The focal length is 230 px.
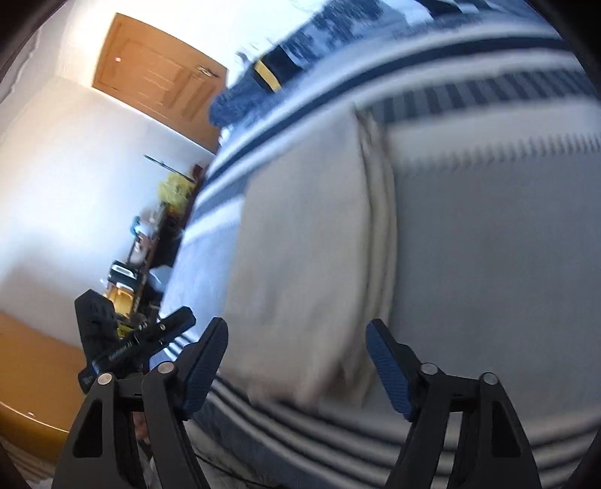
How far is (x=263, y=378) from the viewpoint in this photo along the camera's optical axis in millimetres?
203

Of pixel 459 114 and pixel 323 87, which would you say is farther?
pixel 323 87

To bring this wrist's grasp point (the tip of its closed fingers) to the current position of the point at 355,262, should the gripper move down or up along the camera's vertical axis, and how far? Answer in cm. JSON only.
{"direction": "up", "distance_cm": 3.4}

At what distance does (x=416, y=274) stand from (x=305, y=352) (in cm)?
10.9

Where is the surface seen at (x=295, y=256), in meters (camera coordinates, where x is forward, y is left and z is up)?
(0.218, 0.002, 0.003)

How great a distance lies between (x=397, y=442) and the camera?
0.405 feet

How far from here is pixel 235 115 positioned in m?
0.846

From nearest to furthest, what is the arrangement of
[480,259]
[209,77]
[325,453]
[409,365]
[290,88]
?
[409,365], [480,259], [325,453], [290,88], [209,77]

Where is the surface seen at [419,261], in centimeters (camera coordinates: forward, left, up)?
(17.1, -10.0, -0.2)

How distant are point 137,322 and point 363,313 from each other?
1565 millimetres

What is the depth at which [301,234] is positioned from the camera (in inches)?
8.60

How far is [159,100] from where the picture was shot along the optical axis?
1573 mm

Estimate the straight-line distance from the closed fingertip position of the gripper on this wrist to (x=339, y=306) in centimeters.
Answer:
4.8

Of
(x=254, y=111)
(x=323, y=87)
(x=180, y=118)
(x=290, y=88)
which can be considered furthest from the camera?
(x=180, y=118)

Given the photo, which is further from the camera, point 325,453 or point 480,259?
point 325,453

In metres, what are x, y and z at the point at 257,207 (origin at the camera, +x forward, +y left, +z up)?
(0.291, 0.051, 0.067)

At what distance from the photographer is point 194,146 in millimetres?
2181

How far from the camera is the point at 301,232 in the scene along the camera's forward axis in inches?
8.62

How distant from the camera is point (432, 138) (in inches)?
7.63

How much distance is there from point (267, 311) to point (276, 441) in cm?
15.5

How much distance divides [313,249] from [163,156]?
2422 mm

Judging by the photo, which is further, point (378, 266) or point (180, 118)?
point (180, 118)

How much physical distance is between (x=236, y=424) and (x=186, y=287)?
37.0cm

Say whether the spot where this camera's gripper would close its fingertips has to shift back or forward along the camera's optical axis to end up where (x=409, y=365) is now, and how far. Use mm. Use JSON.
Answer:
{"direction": "back", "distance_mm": 54}

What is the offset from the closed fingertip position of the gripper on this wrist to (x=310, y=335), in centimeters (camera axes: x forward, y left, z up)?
(5.0, -0.9, -2.5)

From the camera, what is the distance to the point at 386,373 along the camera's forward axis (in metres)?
0.085

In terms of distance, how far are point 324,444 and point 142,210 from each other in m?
2.170
